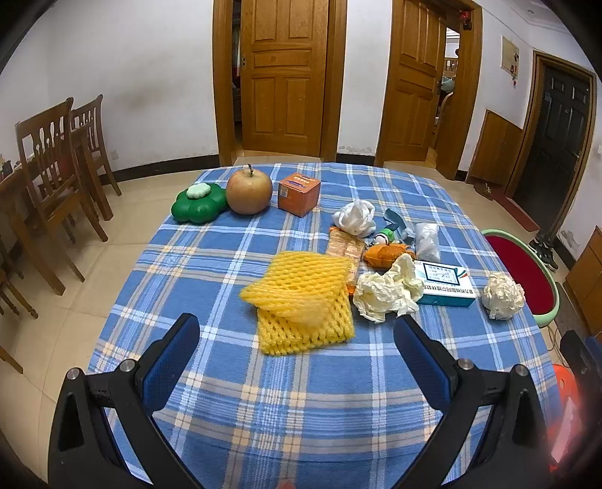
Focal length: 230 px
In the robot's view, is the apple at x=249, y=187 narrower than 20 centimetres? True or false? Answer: True
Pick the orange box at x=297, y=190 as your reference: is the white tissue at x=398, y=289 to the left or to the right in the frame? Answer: Right
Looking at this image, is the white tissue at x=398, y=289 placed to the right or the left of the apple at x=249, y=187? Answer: Right
